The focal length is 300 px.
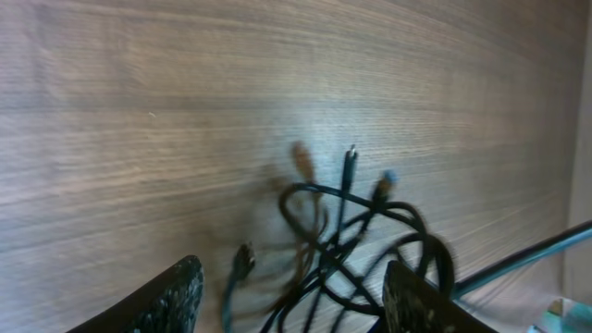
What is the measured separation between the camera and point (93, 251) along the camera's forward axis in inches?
6.54

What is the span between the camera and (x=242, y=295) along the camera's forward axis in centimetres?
22.3

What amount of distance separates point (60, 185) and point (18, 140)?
2.8 cm

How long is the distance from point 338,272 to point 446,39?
289 millimetres

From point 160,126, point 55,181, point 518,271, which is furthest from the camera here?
point 518,271

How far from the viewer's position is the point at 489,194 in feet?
1.475

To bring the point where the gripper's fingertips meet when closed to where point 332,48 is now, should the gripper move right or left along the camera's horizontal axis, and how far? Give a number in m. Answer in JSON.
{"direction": "right", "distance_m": 0.031}

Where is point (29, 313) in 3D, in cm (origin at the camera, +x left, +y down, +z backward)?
(13.7, 7.5, -15.3)

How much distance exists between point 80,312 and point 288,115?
0.179m

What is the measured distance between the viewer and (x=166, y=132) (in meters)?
0.182

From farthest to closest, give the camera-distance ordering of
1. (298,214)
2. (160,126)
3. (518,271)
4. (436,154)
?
(518,271) > (436,154) > (298,214) > (160,126)

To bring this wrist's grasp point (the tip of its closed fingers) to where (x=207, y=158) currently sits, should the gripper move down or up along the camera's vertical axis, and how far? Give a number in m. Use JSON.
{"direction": "up", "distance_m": 0.040}

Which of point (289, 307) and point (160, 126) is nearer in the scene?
point (160, 126)

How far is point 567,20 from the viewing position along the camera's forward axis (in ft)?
1.876

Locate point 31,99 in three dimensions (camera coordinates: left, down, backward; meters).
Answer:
(0.130, -0.034, -0.146)

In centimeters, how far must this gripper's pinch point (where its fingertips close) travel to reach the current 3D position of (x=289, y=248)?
15.2

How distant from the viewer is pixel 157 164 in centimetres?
18.1

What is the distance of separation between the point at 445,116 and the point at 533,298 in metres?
0.524

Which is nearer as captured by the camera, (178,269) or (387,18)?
(178,269)

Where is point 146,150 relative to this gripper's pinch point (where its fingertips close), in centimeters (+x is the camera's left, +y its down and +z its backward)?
(8.8, -4.4, -8.2)

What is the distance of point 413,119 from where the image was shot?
0.323m

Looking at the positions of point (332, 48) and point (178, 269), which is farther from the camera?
point (332, 48)

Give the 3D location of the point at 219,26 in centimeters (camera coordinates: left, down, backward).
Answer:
(5.0, -9.2, -19.5)

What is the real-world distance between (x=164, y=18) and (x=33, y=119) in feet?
0.288

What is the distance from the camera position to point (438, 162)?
1.180 ft

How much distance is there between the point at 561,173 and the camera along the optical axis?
0.638 metres

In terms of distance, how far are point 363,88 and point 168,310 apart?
247mm
